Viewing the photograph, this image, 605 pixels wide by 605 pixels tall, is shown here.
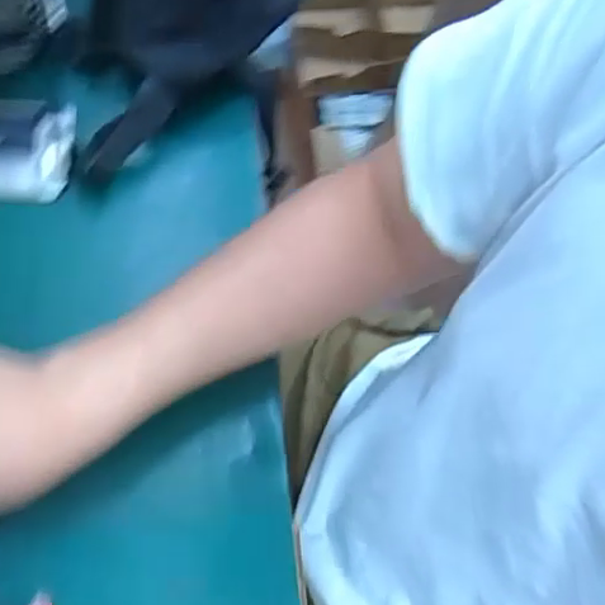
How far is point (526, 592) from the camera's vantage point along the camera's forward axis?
0.305 m

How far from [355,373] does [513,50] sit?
1.010 feet

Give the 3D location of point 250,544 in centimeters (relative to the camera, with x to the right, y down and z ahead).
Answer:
(-3.1, 14.1, 42.2)

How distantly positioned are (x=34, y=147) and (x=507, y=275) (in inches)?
13.43

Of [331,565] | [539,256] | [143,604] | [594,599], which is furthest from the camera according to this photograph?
[331,565]

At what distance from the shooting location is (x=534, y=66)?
30.7cm

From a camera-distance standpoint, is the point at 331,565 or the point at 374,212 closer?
the point at 374,212

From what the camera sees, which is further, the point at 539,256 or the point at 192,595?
the point at 192,595

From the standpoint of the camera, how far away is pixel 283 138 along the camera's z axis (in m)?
1.219

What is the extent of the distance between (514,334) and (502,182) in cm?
7.3

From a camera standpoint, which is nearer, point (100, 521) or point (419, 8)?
point (100, 521)

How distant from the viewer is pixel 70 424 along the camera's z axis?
1.155 feet

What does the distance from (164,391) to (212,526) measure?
3.97 inches

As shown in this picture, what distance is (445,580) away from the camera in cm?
37.0

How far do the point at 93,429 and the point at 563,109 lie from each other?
0.839 ft

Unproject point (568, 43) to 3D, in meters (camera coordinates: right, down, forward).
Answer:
(0.102, -0.100, 0.288)

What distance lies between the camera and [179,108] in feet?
1.632

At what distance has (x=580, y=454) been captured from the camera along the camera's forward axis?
260 mm

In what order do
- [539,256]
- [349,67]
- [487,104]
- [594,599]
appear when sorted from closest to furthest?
[594,599] < [539,256] < [487,104] < [349,67]

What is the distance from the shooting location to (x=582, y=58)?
0.914ft

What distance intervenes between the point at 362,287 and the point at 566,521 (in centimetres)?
18.1

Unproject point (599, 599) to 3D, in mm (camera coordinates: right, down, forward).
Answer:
(99, 100, 255)

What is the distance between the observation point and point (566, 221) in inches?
10.96
